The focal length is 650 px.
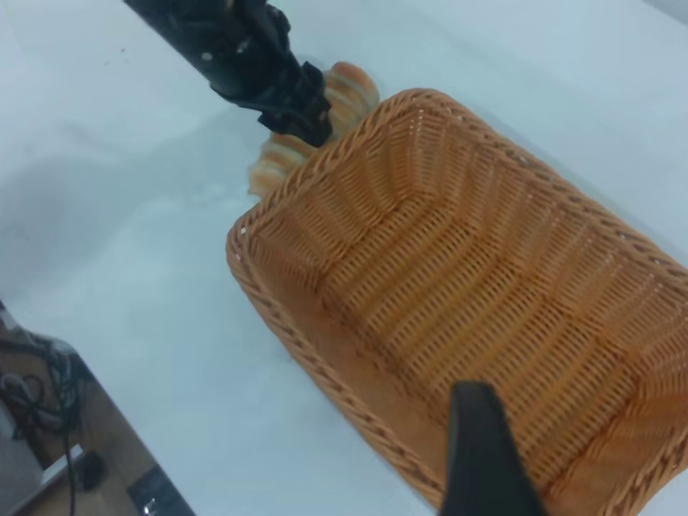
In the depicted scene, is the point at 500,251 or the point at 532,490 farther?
the point at 500,251

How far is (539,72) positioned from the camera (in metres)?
0.56

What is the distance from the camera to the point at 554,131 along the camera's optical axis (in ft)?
1.77

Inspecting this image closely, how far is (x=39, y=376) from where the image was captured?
4.546ft

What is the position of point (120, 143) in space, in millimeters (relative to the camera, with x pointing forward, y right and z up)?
(600, -198, 109)

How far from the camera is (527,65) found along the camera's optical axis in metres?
0.57

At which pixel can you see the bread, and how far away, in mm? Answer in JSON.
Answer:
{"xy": [346, 85], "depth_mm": 499}

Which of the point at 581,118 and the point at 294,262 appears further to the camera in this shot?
the point at 581,118

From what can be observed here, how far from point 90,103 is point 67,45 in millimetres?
84

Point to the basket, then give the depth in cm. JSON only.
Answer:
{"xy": [452, 291], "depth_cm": 48.2}

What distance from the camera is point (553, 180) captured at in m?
0.43

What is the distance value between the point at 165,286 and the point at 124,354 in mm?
62

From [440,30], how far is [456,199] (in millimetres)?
189

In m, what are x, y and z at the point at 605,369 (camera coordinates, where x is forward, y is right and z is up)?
(0.447, 0.181, -0.072)

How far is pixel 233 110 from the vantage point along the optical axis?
1.955ft

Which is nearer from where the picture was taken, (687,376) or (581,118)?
(687,376)

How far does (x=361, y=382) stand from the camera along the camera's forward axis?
422 millimetres

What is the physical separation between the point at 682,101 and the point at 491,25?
0.17 m

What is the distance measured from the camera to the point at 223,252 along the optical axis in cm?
53.8
